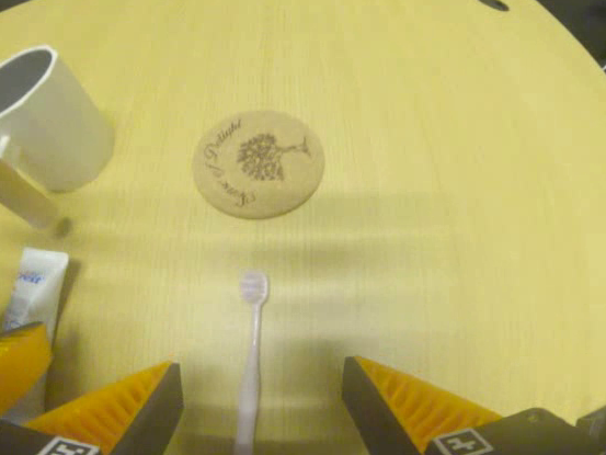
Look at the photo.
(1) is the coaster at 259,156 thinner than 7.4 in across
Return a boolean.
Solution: True
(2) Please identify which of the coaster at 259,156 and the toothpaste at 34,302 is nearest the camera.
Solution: The toothpaste
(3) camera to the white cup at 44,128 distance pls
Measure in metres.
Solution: Around 0.177 m
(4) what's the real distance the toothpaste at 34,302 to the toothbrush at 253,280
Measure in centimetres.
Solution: Around 13.6 cm
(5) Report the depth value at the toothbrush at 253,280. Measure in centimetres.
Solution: Around 20.5 cm
